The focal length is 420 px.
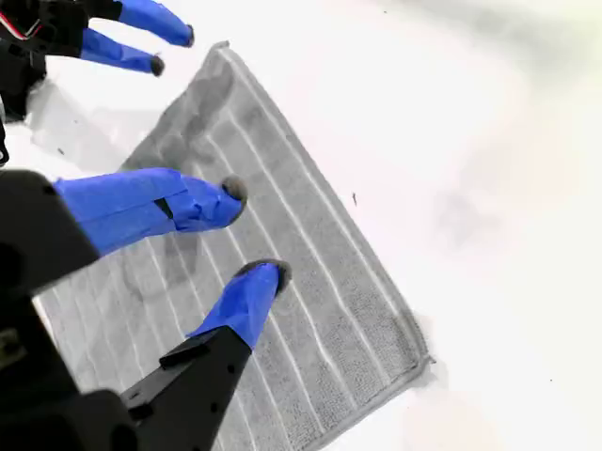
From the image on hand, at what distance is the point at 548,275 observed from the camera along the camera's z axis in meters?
0.192

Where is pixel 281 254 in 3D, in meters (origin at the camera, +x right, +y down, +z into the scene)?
(-0.015, 0.019, 0.272)

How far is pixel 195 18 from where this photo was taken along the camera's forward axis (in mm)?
358

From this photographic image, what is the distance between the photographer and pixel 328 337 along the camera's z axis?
0.247 metres

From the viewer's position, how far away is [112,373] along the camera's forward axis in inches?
13.32

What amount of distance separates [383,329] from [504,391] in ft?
0.207

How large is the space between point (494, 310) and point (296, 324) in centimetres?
11.3

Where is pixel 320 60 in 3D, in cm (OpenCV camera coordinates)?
(1.0, -10.8, 27.9)

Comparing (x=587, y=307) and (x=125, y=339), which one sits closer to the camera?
(x=587, y=307)

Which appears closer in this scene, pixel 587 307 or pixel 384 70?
pixel 587 307

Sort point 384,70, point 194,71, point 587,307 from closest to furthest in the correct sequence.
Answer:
point 587,307, point 384,70, point 194,71

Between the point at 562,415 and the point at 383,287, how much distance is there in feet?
0.319

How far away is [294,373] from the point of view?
0.836 feet

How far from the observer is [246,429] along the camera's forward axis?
0.871 ft

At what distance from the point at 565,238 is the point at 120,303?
315 millimetres

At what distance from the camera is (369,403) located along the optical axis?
22.9 cm

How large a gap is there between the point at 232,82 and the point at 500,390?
261 millimetres

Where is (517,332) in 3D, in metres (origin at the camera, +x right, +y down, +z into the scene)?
(0.098, 0.049, 0.196)

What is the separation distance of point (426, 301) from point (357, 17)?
179mm

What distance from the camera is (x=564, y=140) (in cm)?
19.5

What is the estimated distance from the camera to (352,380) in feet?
0.772

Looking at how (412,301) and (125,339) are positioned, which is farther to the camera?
(125,339)

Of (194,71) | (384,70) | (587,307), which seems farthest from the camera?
(194,71)
